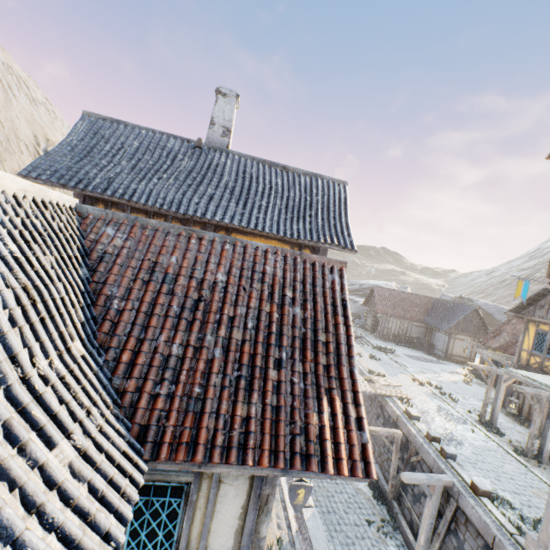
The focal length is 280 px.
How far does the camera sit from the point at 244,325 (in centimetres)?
473

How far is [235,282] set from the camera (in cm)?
516

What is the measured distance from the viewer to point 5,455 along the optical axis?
2039 millimetres

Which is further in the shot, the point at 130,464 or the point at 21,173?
the point at 21,173

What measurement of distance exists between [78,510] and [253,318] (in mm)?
3081

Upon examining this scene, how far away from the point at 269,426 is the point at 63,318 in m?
3.06

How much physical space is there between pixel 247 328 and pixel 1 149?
69.9 meters

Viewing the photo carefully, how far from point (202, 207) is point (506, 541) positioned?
41.4 ft

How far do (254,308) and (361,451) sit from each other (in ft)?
8.93

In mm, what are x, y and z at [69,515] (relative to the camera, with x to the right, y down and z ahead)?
(-1653, 1929, 2209)

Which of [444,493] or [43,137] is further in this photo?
[43,137]

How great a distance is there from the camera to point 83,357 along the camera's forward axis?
3494mm

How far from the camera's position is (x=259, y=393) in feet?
13.6

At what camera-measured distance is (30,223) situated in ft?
12.3

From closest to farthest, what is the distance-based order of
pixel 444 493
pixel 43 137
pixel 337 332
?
pixel 337 332 → pixel 444 493 → pixel 43 137

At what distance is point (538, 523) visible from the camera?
813 cm

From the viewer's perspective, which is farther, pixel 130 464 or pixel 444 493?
pixel 444 493

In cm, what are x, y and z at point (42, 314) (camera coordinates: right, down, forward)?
(-262, 45, 310)

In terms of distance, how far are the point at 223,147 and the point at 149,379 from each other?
955cm

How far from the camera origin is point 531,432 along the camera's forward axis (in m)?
11.9

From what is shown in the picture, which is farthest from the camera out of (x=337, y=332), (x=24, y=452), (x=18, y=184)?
(x=337, y=332)

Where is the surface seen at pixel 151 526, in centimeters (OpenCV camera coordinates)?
(-171, 348, 381)

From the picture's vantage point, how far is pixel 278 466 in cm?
359
